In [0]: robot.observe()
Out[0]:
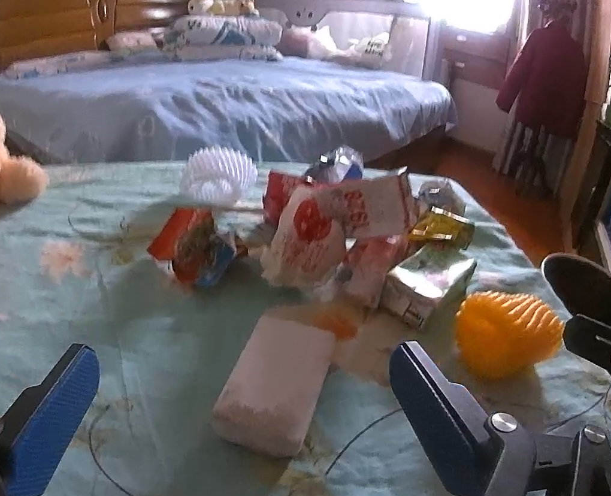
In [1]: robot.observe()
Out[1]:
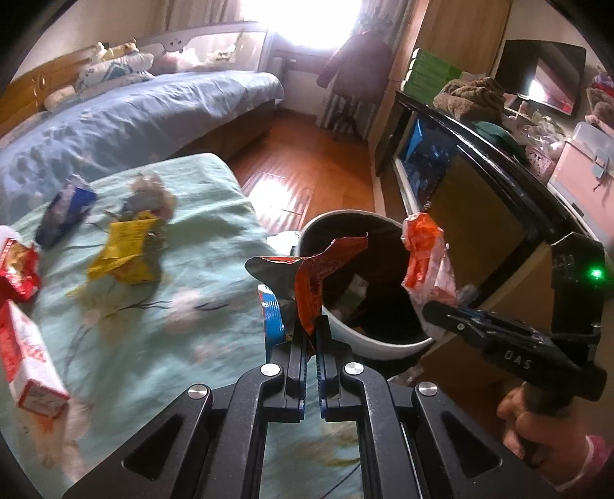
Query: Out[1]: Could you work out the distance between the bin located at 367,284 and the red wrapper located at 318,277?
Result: 0.29 metres
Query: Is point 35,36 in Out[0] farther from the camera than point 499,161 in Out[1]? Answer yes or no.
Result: yes
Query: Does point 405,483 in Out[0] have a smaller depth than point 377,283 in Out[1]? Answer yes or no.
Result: yes
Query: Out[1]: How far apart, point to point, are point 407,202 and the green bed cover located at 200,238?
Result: 0.75 metres
